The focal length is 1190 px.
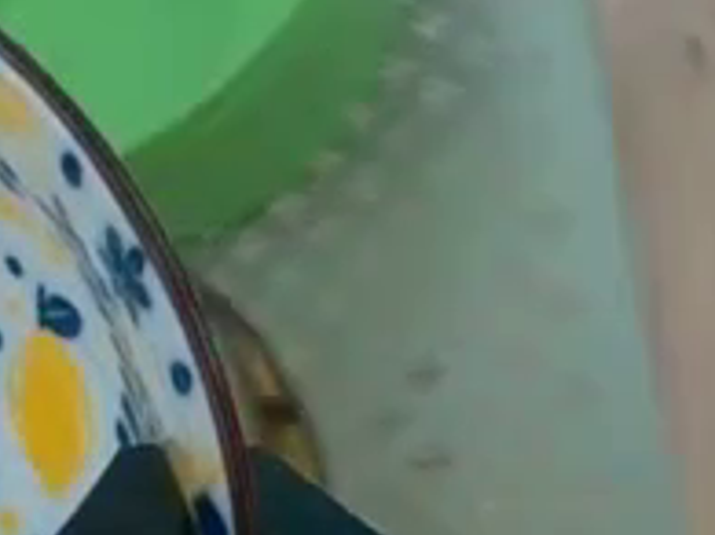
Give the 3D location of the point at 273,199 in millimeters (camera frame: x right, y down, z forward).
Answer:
(-17, -13, 236)

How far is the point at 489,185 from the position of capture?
226 mm

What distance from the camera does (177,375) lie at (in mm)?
94

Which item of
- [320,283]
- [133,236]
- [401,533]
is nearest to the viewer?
[133,236]

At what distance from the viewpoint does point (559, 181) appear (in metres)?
0.22

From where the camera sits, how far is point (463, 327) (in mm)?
216

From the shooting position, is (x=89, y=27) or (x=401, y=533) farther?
(x=89, y=27)

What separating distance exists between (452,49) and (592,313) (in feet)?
0.20

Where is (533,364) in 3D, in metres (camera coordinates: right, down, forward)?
(0.028, 0.016, 0.210)

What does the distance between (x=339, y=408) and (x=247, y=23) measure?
0.263ft

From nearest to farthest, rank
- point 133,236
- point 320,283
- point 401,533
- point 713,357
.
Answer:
1. point 133,236
2. point 401,533
3. point 320,283
4. point 713,357

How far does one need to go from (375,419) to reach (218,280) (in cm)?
4.5

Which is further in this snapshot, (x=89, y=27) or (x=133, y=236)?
(x=89, y=27)

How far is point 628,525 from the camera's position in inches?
7.66

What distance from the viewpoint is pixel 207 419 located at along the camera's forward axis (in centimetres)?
9.0

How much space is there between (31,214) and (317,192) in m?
0.13

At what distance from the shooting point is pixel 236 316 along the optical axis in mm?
232

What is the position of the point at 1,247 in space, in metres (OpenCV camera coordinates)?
(-0.037, -0.002, 0.120)

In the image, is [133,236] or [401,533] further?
[401,533]

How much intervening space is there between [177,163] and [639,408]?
0.08 metres

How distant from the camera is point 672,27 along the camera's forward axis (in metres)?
0.38

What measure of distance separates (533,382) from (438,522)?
0.03 metres

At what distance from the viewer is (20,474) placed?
123 millimetres
